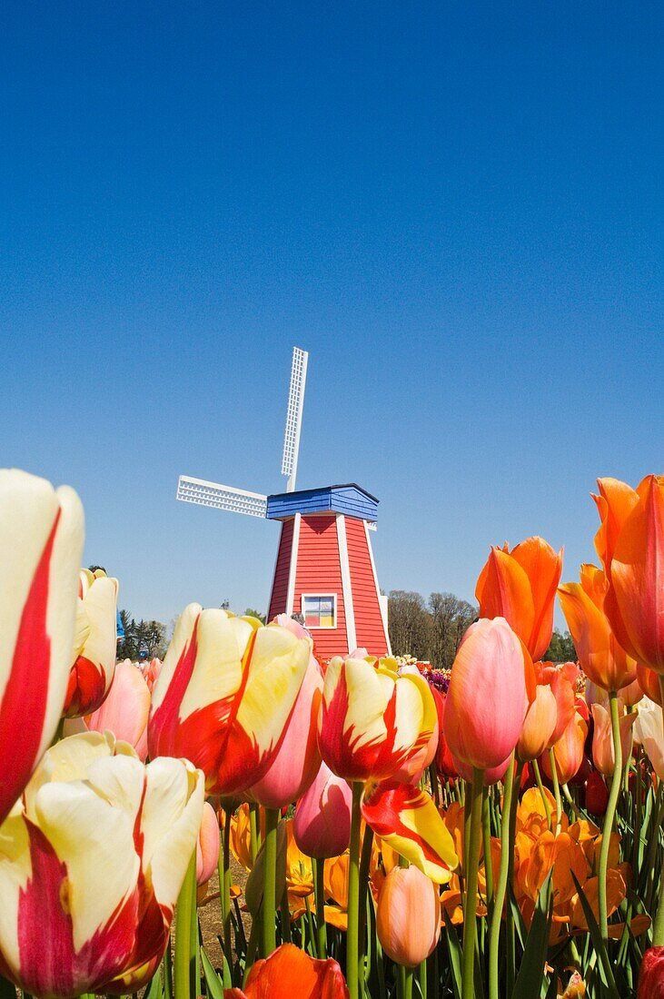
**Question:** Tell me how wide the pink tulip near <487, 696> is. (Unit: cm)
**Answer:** 3.6 cm

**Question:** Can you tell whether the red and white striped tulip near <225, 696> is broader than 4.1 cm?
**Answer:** yes

